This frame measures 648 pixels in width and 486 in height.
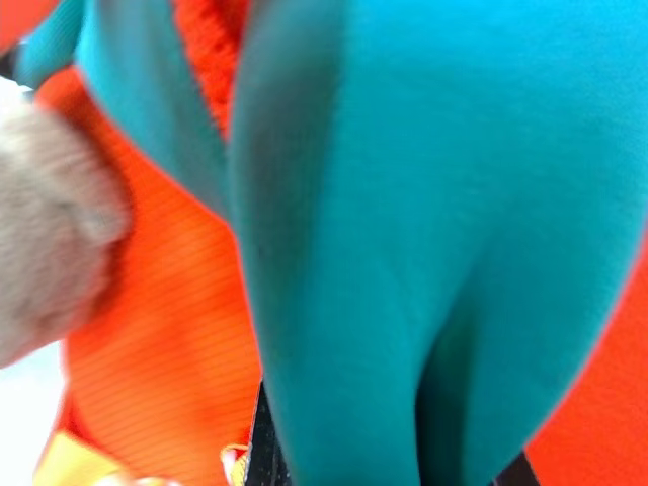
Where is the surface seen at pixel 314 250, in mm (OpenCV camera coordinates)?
(-1, 1, 62)

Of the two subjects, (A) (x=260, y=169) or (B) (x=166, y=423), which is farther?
(B) (x=166, y=423)

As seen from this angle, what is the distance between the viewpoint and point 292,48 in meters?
0.064

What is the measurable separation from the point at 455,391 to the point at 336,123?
0.148 feet

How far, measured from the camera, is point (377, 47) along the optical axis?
0.060m

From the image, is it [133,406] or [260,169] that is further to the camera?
[133,406]

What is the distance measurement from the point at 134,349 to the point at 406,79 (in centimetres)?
10.5

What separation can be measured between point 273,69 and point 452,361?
0.056 m

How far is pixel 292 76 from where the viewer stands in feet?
0.215

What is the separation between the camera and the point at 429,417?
0.204 ft

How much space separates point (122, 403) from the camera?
122 mm

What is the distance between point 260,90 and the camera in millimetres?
68

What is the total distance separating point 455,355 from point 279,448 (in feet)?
0.105

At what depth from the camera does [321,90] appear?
0.063m

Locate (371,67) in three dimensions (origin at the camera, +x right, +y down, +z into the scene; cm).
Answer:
(0.8, -2.7, 6.1)

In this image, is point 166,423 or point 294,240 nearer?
point 294,240

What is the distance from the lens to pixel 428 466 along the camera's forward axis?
6.2 cm

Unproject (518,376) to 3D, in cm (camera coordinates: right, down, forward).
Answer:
(3.1, 2.1, 6.1)

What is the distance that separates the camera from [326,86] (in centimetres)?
6.3
